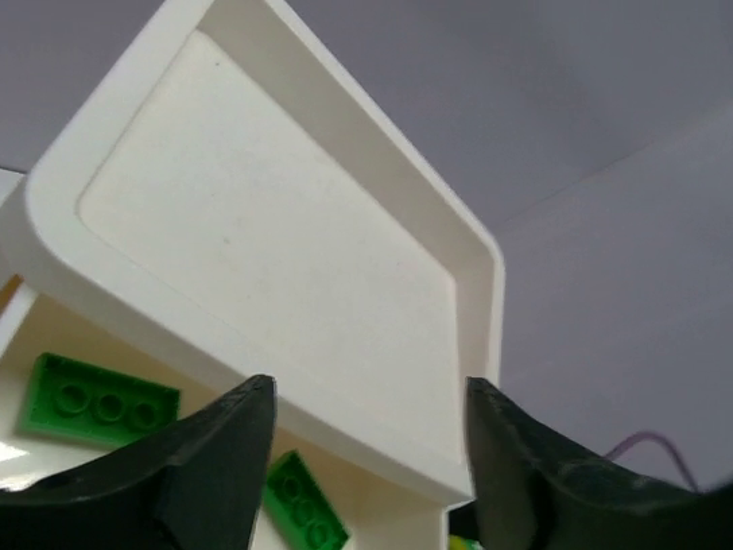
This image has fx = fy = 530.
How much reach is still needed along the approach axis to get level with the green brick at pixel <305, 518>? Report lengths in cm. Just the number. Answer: 2.3
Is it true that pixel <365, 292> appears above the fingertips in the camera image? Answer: yes
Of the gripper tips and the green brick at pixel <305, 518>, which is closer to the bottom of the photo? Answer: the green brick at pixel <305, 518>
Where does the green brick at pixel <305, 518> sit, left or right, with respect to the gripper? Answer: left
